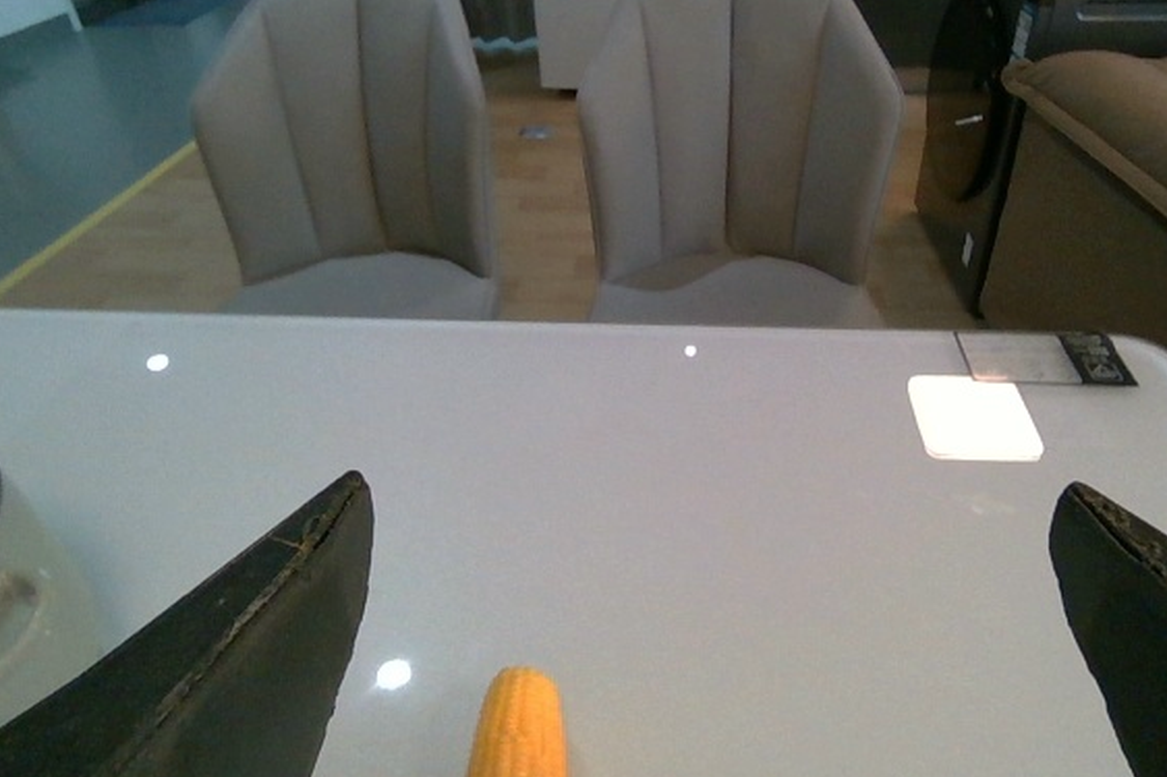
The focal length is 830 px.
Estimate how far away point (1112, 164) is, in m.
1.372
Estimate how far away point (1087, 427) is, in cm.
65.6
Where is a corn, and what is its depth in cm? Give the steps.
Pixel: (521, 759)
Edges: (475, 738), (564, 738)
Apparent size = 564 − 475 = 89 px
Actual size ≈ 4.2 cm
Depth = focal length × actual size ÷ apparent size = 830 × 4.2 ÷ 89 = 39.2 cm
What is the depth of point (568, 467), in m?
0.628
